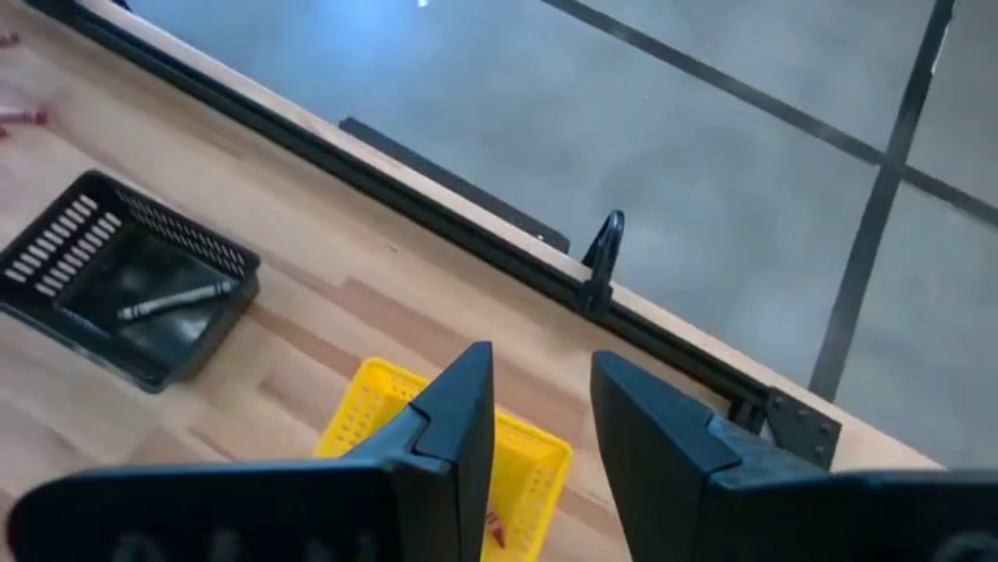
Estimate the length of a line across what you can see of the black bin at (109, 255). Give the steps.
Actual size: about 15.3 cm
Edges: (30, 227), (224, 335)
Size in the image = sqrt((224 - 30)^2 + (335 - 227)^2) = 222 px
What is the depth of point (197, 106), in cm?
46.6
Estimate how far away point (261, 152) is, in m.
0.46
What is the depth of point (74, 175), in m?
0.43
